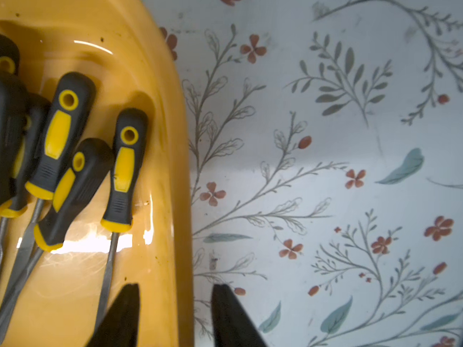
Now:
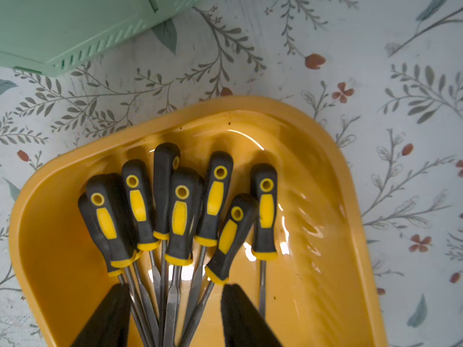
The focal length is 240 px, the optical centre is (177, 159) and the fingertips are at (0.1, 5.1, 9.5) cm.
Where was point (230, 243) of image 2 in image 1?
[64, 198]
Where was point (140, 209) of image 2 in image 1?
out of view
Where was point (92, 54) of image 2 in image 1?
out of view
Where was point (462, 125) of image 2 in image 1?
[363, 131]
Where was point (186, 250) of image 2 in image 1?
[0, 194]
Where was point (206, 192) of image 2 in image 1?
[46, 123]
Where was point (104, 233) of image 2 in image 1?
out of view
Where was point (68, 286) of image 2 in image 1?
out of view
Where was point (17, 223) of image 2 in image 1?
out of view
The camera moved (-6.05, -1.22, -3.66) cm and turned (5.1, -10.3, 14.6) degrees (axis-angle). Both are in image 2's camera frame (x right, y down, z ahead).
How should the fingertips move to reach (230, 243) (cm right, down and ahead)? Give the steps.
In image 1: (64, 198)
Lens distortion: small
With the camera's turn undone = (64, 198) rotated by (-5.1, 10.3, -14.6) degrees = (126, 238)
Shift in x = 126 − 230 = -104 px
Pixels from centre = 126 − 177 = -51 px
Depth = (focal length × move right − pixels from centre × move ahead) ÷ shift = (240 × (-6.05) − (-51) × (-3.66)) ÷ (-104) = (-1452 − 186.66) ÷ (-104) = -1638.66 ÷ (-104) = 15.8 cm
Right of the camera ≈ 3.5 cm
Down from the camera ≈ 5.1 cm
From the fingertips = (right, down, depth) − fingertips = (3.5, 5.1, 15.8) − (0.1, 5.1, 9.5) = (3.4, 0.0, 6.3) cm
Between the fingers? no
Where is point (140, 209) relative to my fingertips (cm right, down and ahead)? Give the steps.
In image 1: out of view, so can't triangulate
Depth by eye ≈ 16.4 cm
Right of the camera ≈ -2.6 cm
Down from the camera ≈ 3.2 cm
From the fingertips = (right, down, depth) − fingertips = (-2.6, 3.2, 16.4) − (0.1, 5.1, 9.5) = (-2.7, -1.9, 6.9) cm
Between the fingers? no
